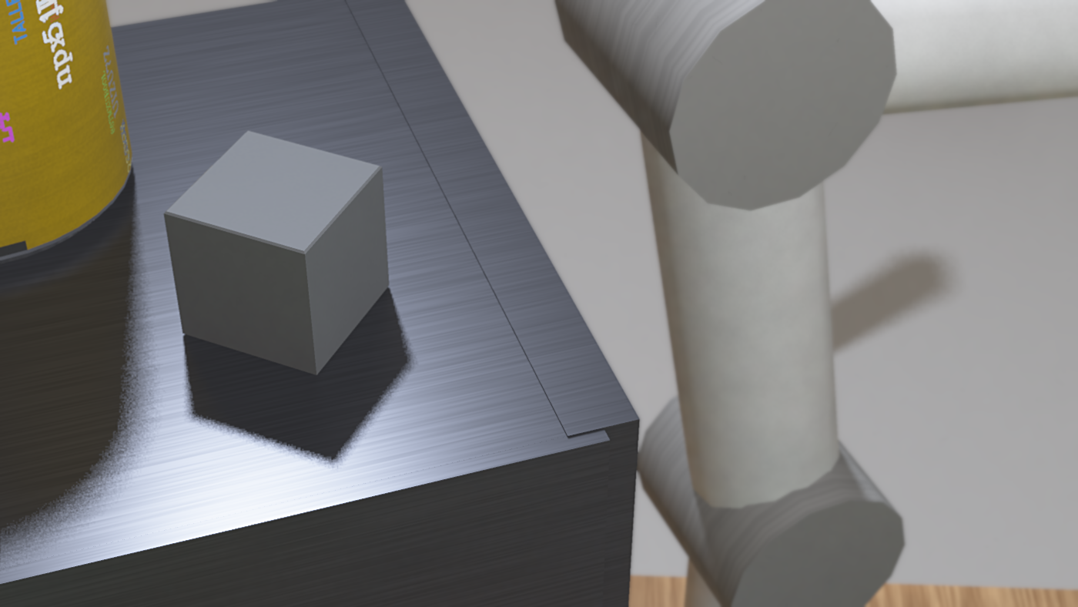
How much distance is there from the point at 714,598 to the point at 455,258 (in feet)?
1.396

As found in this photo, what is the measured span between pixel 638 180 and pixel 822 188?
5.662ft

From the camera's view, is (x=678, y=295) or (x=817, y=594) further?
(x=817, y=594)

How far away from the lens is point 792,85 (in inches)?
23.06

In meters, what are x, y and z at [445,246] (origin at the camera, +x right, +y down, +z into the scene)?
(-0.022, -0.013, 0.419)

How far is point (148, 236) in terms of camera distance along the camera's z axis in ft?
1.381

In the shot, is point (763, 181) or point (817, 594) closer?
point (763, 181)

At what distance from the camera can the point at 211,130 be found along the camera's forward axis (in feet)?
1.496

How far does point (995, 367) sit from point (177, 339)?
5.951 feet

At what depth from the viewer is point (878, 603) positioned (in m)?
0.962

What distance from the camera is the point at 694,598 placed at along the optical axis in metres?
0.819

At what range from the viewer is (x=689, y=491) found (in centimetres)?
77.6

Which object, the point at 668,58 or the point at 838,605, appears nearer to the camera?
the point at 668,58

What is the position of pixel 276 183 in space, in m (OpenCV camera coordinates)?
(-0.057, -0.026, 0.380)

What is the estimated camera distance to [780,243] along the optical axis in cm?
65.0

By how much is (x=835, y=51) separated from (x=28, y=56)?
0.292m

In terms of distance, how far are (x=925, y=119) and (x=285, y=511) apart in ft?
7.393

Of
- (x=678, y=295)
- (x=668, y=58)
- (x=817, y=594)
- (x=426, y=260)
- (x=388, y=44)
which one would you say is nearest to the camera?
(x=426, y=260)

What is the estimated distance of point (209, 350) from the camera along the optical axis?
0.389 m

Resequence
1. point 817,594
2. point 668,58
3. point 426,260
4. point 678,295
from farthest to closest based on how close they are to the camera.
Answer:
point 817,594
point 678,295
point 668,58
point 426,260

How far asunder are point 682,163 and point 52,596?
11.81 inches

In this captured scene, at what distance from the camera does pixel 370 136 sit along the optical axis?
0.454 m

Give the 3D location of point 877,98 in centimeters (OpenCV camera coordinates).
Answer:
(11.6, -7.0, 60.5)
